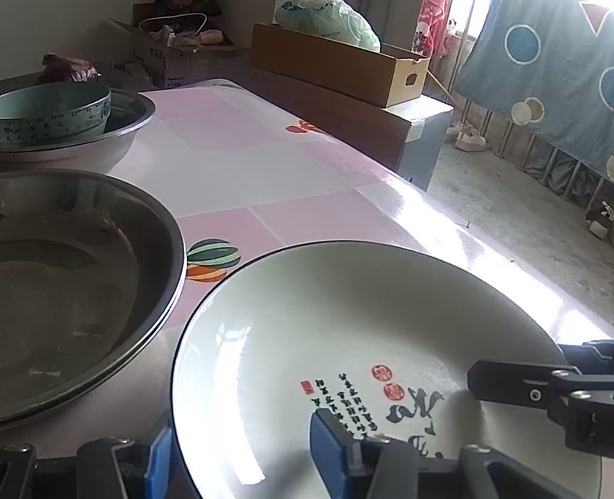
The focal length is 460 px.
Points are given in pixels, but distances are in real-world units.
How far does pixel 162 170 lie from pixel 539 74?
2.335 m

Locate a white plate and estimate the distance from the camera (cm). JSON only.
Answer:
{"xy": [366, 348], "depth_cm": 21.7}

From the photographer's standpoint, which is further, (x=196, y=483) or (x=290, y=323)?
(x=290, y=323)

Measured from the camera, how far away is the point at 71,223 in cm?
24.7

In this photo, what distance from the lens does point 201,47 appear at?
151.3 cm

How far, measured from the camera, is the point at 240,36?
5.311 ft

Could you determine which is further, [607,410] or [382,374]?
[382,374]

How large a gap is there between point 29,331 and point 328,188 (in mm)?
259

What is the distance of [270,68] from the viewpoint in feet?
3.575

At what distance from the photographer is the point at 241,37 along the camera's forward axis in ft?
5.318

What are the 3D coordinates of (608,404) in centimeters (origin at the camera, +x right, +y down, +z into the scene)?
(10.4, 4.6, 12.2)

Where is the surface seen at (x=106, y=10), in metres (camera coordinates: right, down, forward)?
(-0.790, -1.041, 1.603)

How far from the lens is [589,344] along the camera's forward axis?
192mm

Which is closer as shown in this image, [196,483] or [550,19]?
[196,483]

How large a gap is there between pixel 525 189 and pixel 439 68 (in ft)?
3.315

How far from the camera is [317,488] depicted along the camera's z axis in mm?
145

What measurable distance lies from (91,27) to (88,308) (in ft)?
6.132

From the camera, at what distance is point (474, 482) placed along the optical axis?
0.242 feet
